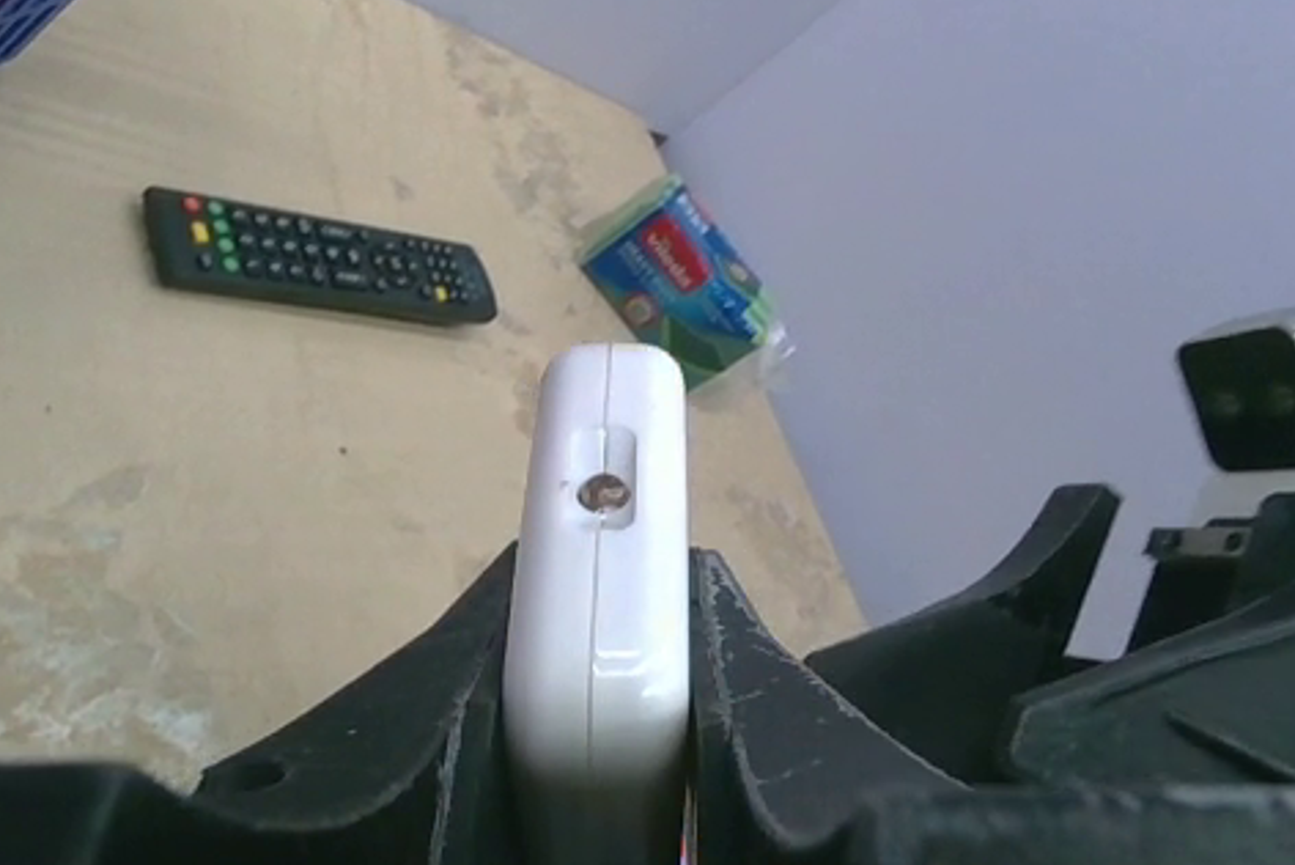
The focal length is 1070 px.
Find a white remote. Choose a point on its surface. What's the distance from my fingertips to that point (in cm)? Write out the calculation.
Where the fingertips would meet: at (616, 581), depth ≈ 14.8 cm
White remote: at (599, 580), depth ≈ 9.7 cm
Forward = object depth - fingertip depth = 9.7 - 14.8 = -5.1 cm
Right of the fingertips ≈ 0.1 cm
Down from the fingertips ≈ -0.8 cm
Straight-line distance = sqrt(forward^2 + right^2 + down^2) = sqrt((-5.1)^2 + 0.1^2 + (-0.8)^2) = 5.2 cm
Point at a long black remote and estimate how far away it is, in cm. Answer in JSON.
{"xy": [215, 245], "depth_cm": 45.6}
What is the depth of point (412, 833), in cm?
6.7
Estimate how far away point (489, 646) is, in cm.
10.6
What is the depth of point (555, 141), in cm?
79.0
